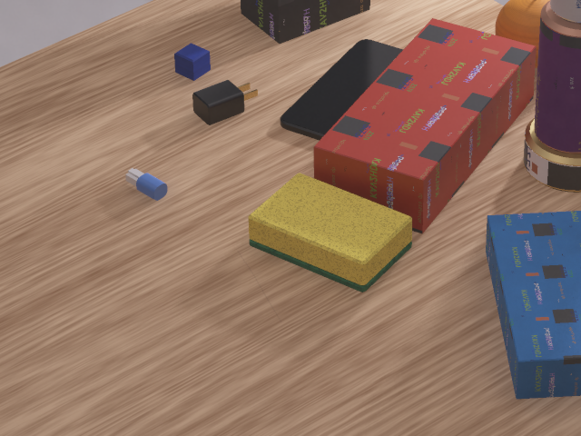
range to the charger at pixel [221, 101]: 1.95 meters
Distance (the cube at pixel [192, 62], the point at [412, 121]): 0.24 meters
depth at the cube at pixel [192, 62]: 2.01 meters
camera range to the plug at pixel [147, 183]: 1.87 meters
